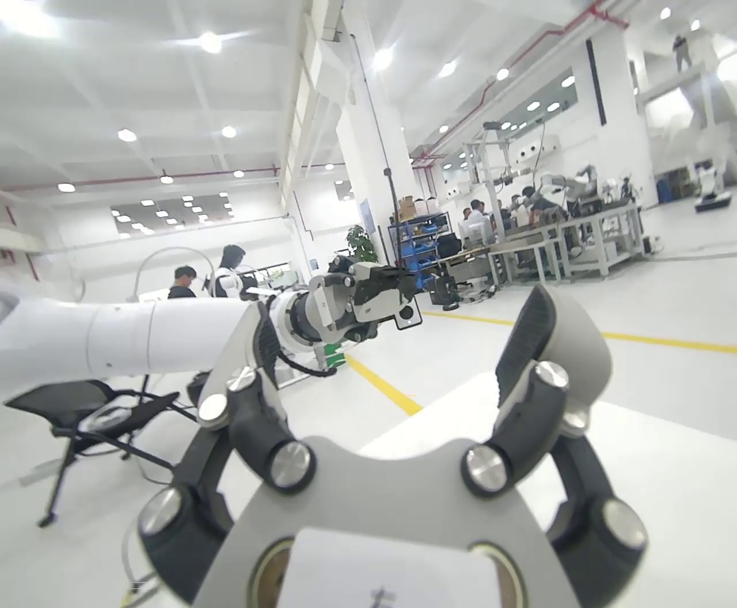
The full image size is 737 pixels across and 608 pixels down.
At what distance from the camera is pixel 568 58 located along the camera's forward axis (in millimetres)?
4919

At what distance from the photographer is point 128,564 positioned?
1098 mm

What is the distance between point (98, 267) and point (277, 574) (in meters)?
6.940

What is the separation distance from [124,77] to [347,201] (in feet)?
13.092

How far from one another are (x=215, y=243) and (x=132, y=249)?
129.8 centimetres

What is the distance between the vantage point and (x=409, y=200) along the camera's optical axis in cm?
452.4

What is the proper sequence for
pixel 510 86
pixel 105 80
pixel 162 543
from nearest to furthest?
pixel 162 543, pixel 105 80, pixel 510 86

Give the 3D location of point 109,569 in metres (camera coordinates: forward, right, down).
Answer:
(1.100, -1.237, 1.253)

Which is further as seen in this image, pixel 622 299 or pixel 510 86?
pixel 510 86

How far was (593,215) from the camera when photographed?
3163mm

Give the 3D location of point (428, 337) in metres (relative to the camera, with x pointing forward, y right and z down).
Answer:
(2.899, 0.423, 0.592)

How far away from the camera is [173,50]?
3250 mm

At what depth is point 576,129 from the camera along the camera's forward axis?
5.045 m

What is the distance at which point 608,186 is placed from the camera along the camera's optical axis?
350.7cm

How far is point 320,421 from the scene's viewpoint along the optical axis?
1.794 metres

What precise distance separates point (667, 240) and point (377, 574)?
5910mm

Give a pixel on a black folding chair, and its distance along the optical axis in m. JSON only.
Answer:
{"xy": [99, 414], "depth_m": 1.744}

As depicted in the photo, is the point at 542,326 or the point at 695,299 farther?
the point at 695,299
